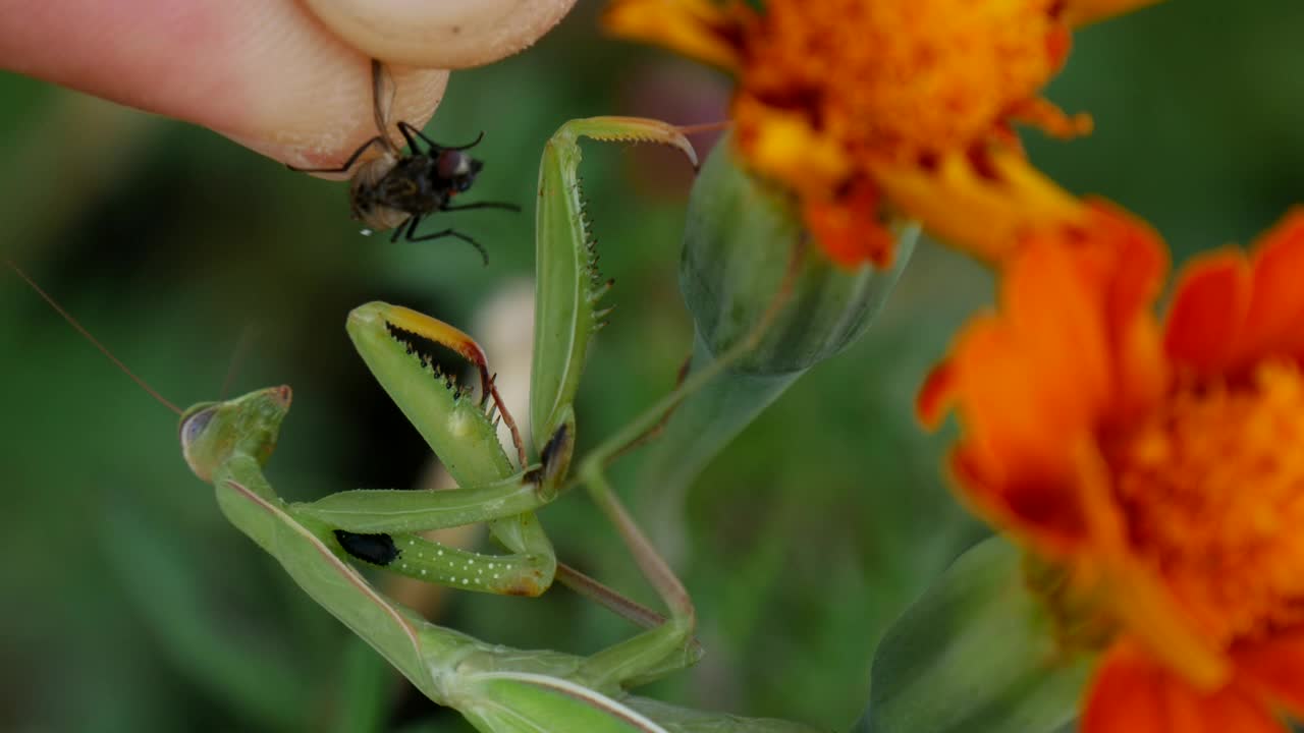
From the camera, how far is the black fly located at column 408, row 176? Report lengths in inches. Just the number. 4.1
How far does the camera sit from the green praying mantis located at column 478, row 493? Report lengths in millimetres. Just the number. 96
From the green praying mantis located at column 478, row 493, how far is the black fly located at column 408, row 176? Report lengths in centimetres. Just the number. 2.0
